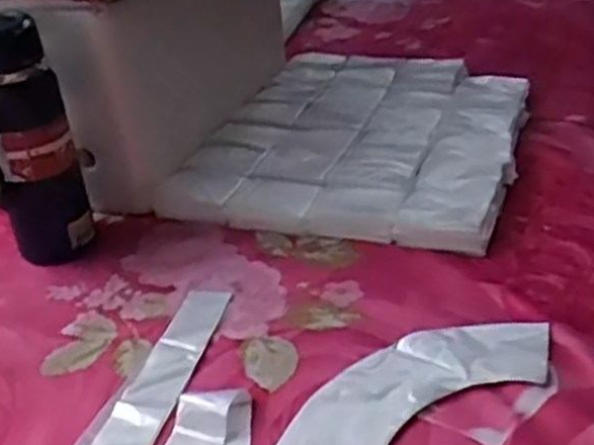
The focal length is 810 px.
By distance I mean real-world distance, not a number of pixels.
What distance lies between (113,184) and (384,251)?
28.8 cm

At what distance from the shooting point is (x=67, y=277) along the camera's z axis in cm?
76.9

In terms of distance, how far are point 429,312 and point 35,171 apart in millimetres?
375

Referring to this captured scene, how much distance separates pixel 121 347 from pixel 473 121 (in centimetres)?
46.0

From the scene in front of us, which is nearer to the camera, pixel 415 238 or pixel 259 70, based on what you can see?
pixel 415 238

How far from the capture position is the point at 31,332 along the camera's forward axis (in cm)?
70.6

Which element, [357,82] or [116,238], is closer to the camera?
[116,238]

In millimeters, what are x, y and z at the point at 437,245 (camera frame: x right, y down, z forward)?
(130, 21, 742)

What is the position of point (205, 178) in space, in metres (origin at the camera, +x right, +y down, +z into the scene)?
(-0.095, -0.046, 0.842)

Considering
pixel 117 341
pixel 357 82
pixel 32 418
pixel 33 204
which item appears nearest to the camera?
pixel 32 418

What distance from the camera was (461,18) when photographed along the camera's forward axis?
1.196 m

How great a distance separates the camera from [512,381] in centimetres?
59.6

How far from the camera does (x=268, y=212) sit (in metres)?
0.799

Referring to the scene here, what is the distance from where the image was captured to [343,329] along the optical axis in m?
0.671

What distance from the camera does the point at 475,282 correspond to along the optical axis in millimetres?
698

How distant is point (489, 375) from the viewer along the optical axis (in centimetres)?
59.9

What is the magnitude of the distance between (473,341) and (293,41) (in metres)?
0.774

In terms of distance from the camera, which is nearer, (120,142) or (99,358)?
(99,358)

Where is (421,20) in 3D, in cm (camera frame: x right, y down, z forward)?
(19.2, -31.2, 123.2)

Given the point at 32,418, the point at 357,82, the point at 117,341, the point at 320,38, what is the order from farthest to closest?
the point at 320,38 > the point at 357,82 > the point at 117,341 > the point at 32,418

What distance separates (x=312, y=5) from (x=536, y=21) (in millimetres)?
379

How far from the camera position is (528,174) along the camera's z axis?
835mm

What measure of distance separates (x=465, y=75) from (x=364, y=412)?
0.572 metres
